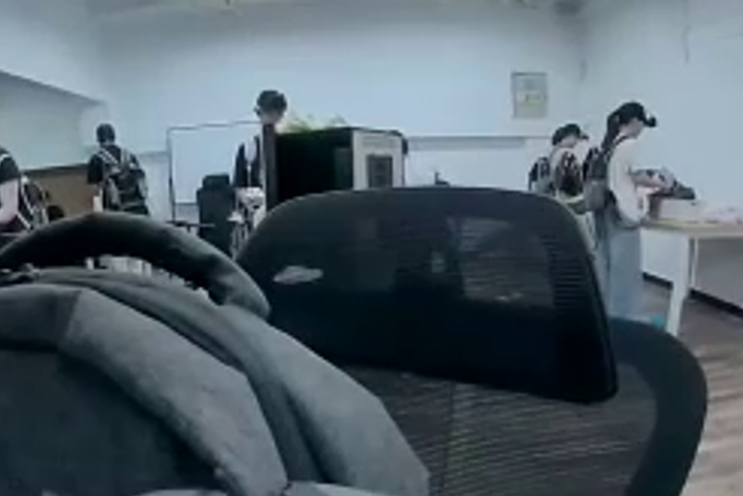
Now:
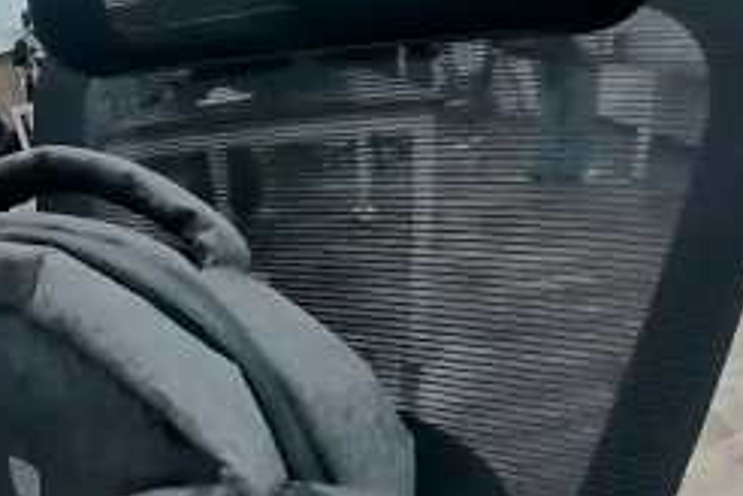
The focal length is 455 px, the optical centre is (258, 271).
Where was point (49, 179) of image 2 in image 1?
moved
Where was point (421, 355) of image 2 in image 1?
out of view
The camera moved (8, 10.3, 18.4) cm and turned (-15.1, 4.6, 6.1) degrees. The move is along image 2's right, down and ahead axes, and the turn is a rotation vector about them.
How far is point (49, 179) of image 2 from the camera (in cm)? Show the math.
Match in image 1: it moved, so can't triangulate
Estimated depth ~ 18.2 cm
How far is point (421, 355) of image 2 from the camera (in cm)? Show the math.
Match in image 1: out of view, so can't triangulate
Estimated depth ~ 25.8 cm
